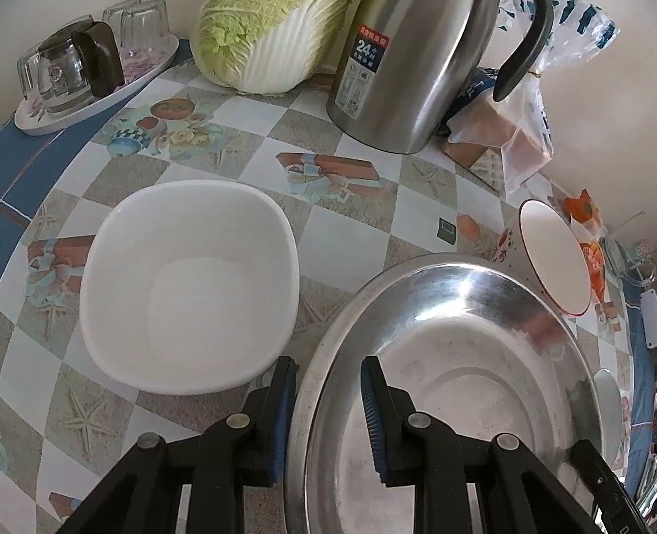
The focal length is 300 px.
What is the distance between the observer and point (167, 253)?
175mm

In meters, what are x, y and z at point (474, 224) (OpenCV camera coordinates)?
(0.148, -0.045, 0.275)

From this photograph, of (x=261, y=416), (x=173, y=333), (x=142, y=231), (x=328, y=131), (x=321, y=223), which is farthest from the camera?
(x=328, y=131)

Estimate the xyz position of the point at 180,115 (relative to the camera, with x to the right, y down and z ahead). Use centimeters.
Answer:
(-15.1, -16.0, 25.1)

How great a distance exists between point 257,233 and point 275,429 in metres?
0.109

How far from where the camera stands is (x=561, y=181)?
0.387 metres

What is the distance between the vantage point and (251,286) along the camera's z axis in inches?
7.61

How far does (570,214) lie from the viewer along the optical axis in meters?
0.337

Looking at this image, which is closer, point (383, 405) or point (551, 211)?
point (383, 405)

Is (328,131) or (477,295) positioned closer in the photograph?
(477,295)

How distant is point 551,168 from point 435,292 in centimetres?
42.8

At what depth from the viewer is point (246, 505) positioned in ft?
0.428

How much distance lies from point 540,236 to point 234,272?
11.02 inches

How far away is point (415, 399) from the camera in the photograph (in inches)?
5.56

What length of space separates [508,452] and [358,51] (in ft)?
0.970

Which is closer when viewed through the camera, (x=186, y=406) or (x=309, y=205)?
(x=186, y=406)

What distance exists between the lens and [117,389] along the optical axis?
0.141m

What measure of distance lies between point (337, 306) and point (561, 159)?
18.25 inches

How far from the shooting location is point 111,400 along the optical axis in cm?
13.7

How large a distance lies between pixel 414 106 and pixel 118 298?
282mm

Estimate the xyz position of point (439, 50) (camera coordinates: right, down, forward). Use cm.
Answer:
(9.5, -18.9, 19.3)

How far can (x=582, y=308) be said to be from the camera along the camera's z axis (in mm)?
189

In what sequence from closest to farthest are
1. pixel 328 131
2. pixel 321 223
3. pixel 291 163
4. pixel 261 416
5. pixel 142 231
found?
pixel 261 416
pixel 142 231
pixel 321 223
pixel 291 163
pixel 328 131
